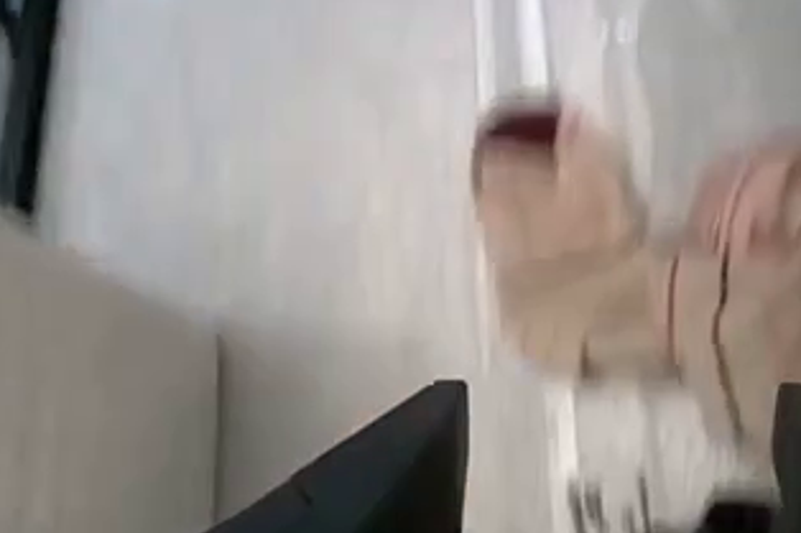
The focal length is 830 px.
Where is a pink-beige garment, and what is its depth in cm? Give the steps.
Position in the image: (715, 307)
Edge pixels: (669, 376), (761, 147)
Span in the image = √((761 − 669)² + (376 − 147)²) = 247 px
Actual span ≈ 10.1 cm
Depth = focal length × actual span / span in the image = 830 × 10.1 / 247 = 33.9 cm
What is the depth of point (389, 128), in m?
0.444
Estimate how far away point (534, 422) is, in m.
0.374
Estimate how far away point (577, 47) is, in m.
0.419
